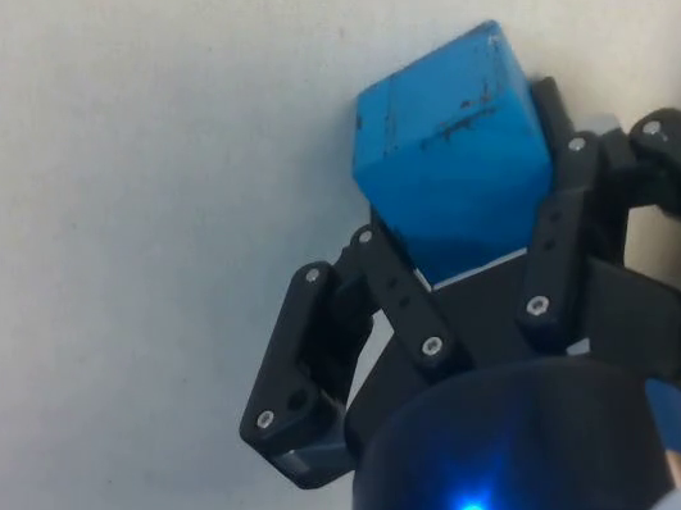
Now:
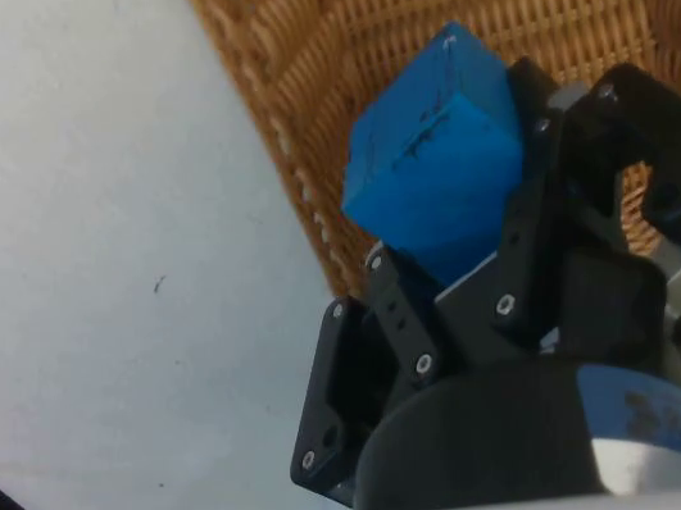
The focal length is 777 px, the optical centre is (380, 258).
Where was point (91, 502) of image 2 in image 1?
out of view
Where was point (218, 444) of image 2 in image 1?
out of view
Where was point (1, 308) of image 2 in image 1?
[118, 413]
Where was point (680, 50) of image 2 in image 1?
out of view
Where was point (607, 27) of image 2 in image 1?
out of view
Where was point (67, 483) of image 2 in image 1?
out of view
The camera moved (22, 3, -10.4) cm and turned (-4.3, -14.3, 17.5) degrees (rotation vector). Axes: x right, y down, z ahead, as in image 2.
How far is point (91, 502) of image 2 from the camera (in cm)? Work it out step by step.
Match in image 1: out of view, so can't triangulate
Depth by eye ≈ 61.7 cm
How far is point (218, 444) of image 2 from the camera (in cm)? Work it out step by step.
Match in image 1: out of view, so can't triangulate
Depth by eye ≈ 55.8 cm
